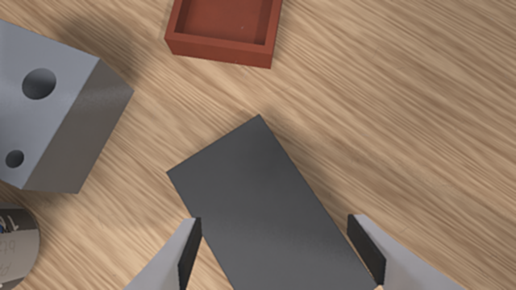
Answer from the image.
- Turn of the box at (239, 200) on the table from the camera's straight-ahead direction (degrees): 30°
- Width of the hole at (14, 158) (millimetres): 11 mm
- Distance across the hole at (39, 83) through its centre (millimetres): 22 mm
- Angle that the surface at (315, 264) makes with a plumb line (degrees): 90°
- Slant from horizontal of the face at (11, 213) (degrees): 90°
